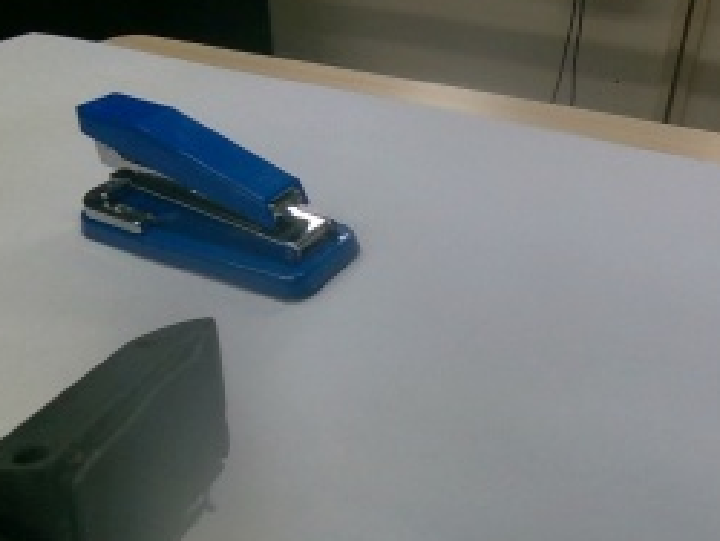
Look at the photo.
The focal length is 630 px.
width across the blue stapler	2.3 inches
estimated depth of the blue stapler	10.6 inches
